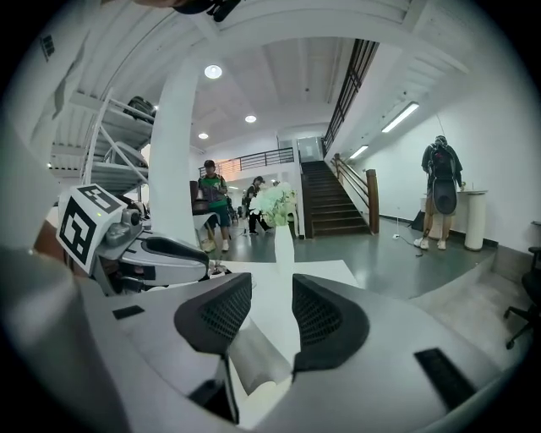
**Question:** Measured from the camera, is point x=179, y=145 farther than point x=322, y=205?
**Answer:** no

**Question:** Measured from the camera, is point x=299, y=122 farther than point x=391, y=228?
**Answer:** yes

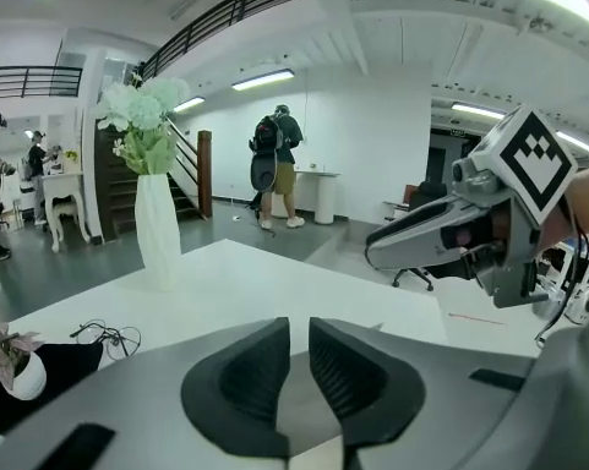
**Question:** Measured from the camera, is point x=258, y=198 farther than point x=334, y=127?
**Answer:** yes

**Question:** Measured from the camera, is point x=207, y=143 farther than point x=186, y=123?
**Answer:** no

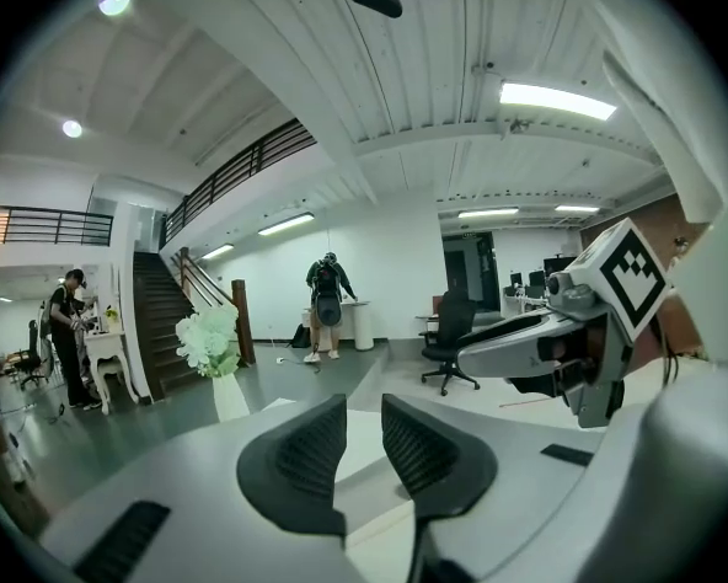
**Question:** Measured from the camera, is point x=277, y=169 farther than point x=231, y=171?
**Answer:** no

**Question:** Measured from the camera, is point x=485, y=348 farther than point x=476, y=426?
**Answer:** yes

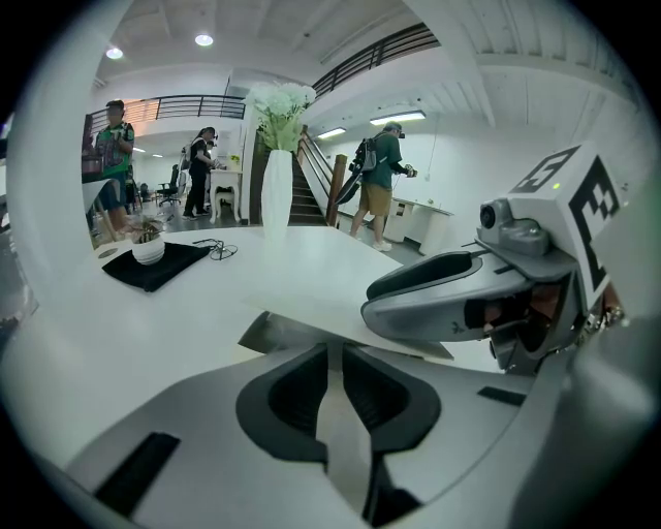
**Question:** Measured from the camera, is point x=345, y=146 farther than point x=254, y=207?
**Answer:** yes

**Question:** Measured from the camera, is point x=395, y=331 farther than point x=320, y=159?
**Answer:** no

